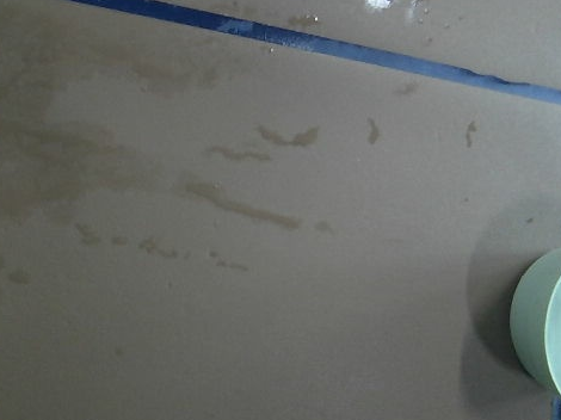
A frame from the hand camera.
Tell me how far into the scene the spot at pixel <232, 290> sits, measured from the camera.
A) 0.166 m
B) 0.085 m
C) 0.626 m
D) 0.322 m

D

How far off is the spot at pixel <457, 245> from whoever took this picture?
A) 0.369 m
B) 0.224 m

A

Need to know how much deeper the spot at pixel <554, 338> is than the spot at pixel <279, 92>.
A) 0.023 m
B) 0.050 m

B

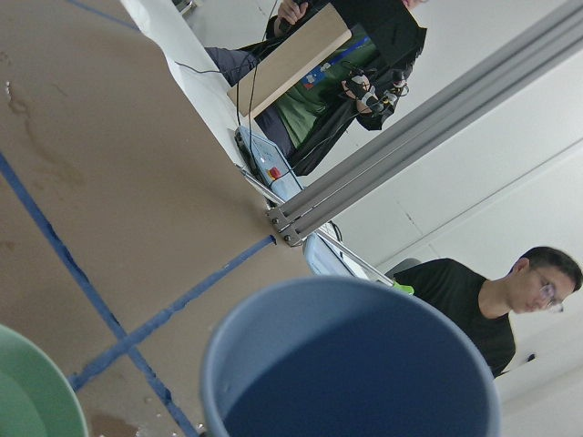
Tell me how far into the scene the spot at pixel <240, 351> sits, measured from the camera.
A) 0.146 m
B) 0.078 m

A

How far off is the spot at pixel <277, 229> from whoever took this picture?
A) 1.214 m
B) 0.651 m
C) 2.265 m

B

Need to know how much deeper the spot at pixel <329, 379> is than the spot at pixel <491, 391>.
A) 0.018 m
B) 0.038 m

B

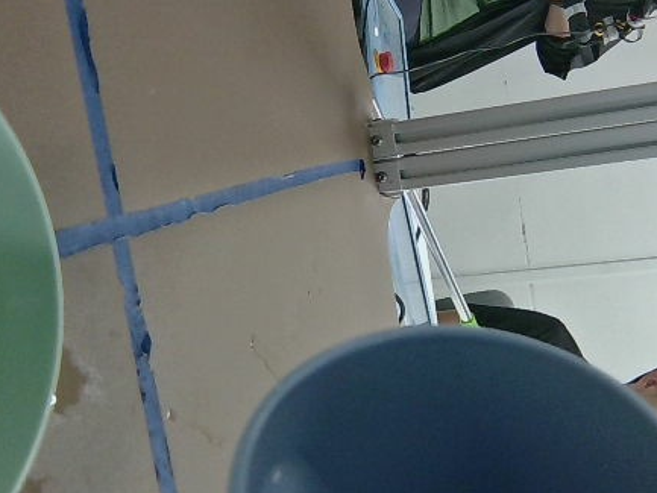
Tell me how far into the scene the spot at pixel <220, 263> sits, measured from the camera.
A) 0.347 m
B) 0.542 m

A

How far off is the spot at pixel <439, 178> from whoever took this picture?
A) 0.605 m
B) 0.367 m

A

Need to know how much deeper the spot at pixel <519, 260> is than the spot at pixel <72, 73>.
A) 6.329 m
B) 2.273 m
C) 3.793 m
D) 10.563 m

B

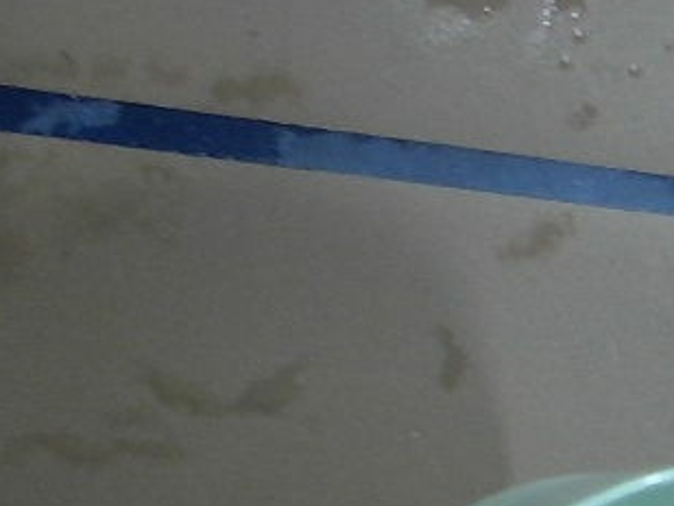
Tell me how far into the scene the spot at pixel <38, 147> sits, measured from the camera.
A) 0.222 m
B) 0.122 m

A

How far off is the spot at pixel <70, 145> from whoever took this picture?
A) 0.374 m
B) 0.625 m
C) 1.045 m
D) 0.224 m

D

